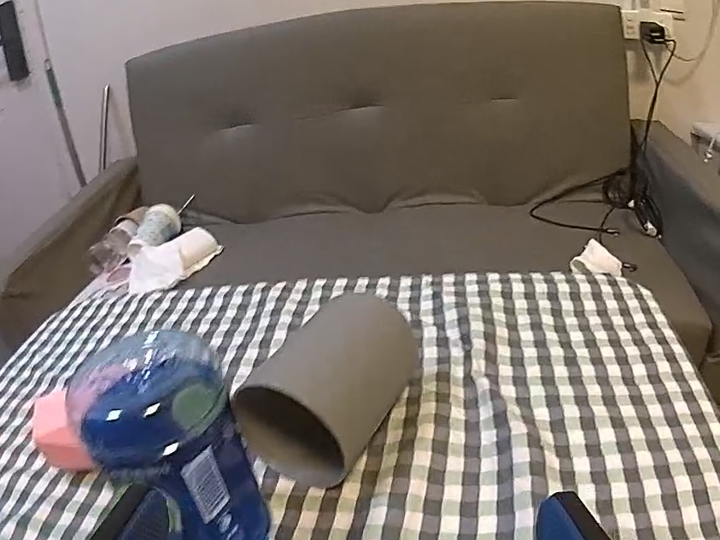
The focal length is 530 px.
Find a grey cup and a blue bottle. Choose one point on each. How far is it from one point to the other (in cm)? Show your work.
Grey cup: at (325, 391), depth: about 25.0 cm
Blue bottle: at (176, 451), depth: about 19.4 cm
Offset across the image: about 5.9 cm
Depth offset = 25.0 - 19.4 = 5.6 cm
Total distance = sqrt(offset across the image^2 + depth offset^2) = sqrt(5.9^2 + 5.6^2) = 8.1 cm
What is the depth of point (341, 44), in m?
0.990
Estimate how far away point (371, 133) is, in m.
1.063
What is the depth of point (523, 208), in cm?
103.9
